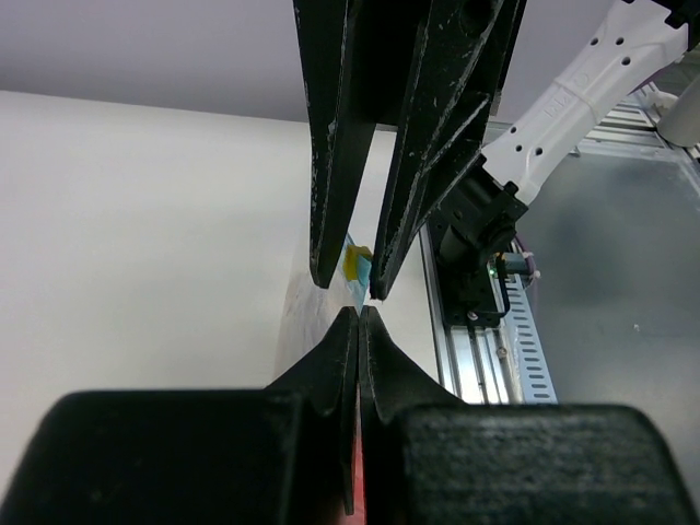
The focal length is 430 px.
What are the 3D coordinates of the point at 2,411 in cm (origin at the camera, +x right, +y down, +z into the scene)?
(-32.1, 13.5, 38.5)

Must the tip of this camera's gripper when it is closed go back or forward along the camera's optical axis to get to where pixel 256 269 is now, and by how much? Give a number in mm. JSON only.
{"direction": "forward", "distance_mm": 364}

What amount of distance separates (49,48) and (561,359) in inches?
32.63

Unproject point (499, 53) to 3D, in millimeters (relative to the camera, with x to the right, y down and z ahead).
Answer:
(47, -69, 139)

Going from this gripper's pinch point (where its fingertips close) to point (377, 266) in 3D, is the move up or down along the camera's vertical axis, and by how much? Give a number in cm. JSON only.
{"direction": "up", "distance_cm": 1.8}

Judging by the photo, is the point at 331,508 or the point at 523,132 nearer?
the point at 331,508

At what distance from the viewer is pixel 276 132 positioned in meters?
0.67

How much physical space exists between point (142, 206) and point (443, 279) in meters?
0.39

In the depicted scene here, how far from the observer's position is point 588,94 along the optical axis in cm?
39.4

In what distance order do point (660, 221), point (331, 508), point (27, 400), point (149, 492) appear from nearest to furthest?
point (149, 492), point (331, 508), point (27, 400), point (660, 221)

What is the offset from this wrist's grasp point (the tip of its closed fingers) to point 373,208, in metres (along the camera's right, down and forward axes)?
(0.024, -0.096, 0.453)

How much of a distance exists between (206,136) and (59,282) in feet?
0.96

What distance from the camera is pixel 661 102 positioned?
842 millimetres

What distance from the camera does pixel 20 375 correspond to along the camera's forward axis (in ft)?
1.33

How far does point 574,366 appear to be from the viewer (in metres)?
0.50

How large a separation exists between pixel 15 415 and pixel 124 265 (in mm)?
177

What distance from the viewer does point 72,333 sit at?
43.5cm

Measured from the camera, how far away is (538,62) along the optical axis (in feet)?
2.28

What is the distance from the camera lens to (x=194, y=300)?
0.48 m

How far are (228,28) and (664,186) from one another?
2.502 feet

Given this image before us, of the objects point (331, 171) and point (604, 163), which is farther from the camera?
point (604, 163)

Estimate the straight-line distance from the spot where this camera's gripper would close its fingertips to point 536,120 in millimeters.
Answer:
361

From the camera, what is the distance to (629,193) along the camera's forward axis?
28.02 inches

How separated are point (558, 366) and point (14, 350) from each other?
58.3 cm

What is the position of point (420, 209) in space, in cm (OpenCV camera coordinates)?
(2.3, -1.9, 15.1)

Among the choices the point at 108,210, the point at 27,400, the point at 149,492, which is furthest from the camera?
the point at 108,210
